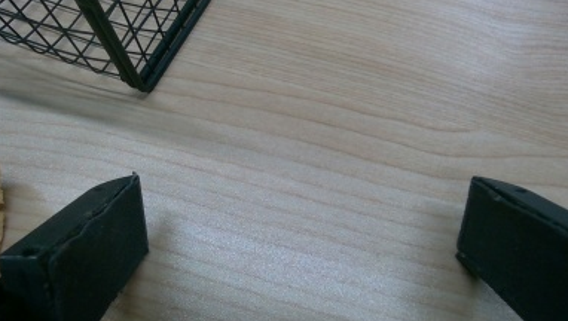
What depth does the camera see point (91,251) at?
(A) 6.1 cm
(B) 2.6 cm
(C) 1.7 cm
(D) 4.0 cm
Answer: A
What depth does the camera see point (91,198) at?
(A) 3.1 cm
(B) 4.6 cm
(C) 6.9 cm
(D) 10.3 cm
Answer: C
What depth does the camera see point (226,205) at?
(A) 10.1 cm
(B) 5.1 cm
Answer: A
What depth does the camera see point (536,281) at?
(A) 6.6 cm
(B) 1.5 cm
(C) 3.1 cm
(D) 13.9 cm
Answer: A
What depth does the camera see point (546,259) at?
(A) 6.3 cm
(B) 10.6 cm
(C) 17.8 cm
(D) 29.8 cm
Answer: A
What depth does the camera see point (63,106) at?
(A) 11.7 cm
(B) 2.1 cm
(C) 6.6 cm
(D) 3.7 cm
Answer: A
